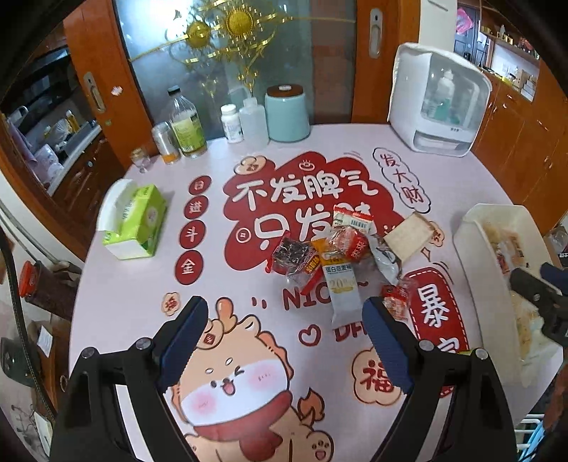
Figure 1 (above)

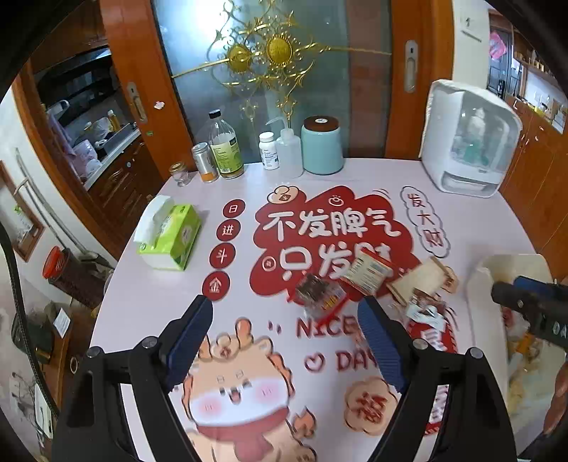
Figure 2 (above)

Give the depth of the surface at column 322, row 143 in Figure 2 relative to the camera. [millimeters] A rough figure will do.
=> Approximately 478 millimetres.
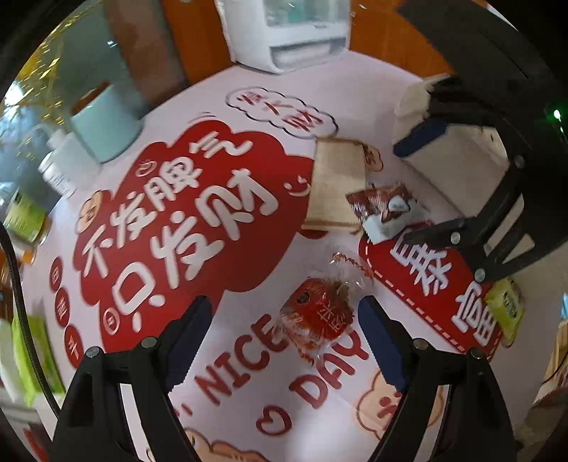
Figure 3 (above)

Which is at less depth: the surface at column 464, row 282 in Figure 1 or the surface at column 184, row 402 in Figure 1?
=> That's the surface at column 184, row 402 in Figure 1.
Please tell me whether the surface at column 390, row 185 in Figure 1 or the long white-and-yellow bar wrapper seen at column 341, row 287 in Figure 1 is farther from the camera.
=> That would be the surface at column 390, row 185 in Figure 1.
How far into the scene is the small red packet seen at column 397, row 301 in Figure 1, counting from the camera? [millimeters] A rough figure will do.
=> Roughly 248 millimetres.
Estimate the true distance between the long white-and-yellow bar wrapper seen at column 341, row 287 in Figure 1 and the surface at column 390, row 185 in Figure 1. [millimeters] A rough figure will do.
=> About 267 millimetres.
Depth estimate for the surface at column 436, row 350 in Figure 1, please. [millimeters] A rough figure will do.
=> Looks like 63 millimetres.
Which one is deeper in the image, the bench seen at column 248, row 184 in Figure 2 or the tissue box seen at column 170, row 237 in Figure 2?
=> That would be the bench.
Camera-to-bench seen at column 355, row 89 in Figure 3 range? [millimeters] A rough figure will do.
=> About 312 millimetres from the camera.
